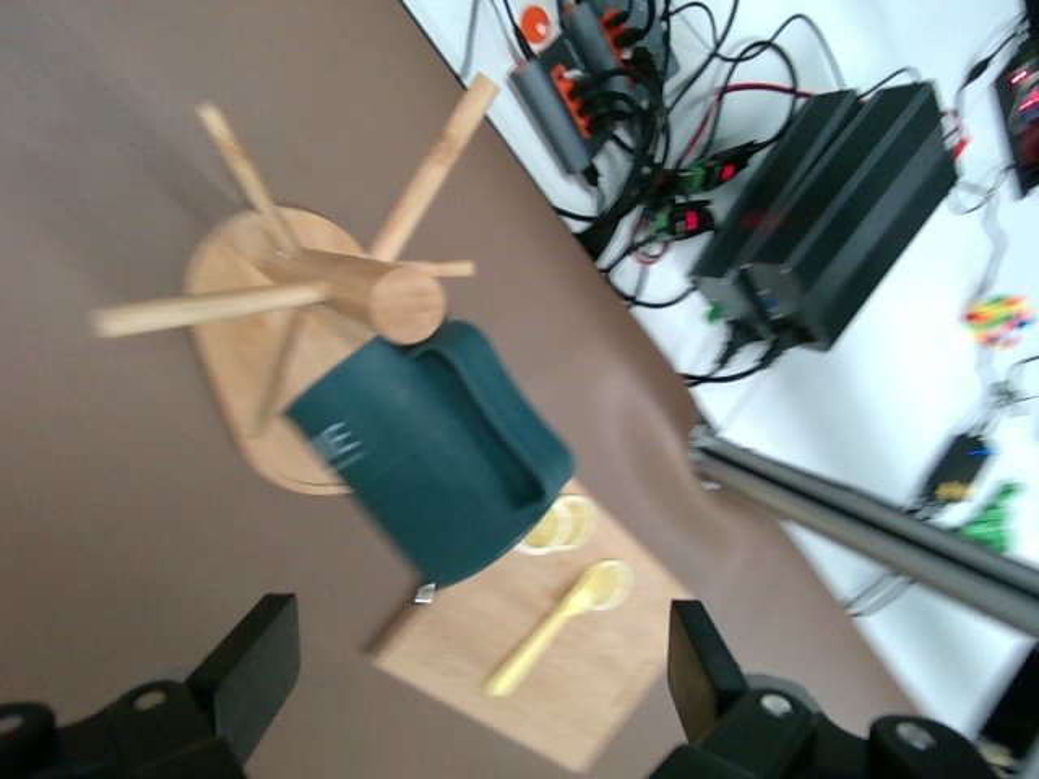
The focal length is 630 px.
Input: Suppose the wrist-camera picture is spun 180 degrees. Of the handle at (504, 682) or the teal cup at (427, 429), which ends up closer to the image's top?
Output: The handle
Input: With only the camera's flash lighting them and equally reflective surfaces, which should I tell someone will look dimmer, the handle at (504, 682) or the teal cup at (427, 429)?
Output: The handle
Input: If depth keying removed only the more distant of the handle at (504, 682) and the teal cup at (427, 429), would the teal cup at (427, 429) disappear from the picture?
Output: No
